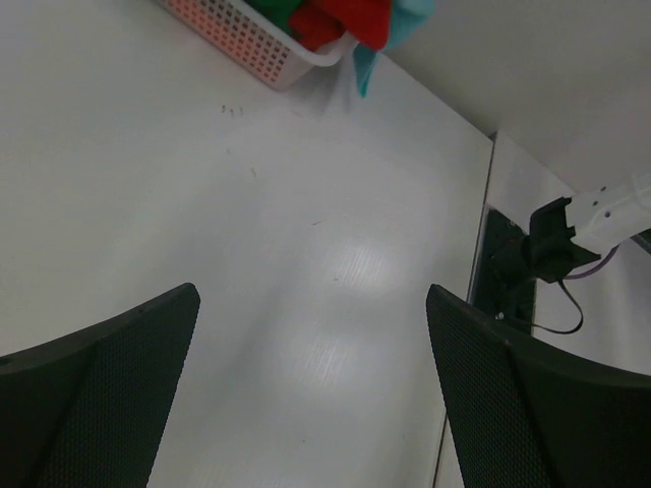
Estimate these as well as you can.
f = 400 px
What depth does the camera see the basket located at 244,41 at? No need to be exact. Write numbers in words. forty-six centimetres
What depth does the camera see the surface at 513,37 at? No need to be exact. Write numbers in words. sixty-one centimetres
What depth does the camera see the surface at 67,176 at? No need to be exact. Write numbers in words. thirty-seven centimetres
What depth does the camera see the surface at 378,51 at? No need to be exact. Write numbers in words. forty-four centimetres
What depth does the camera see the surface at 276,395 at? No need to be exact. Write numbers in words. thirty-nine centimetres
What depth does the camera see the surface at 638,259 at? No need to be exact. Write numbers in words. eighty-three centimetres
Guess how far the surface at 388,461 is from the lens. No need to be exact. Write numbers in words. forty-two centimetres
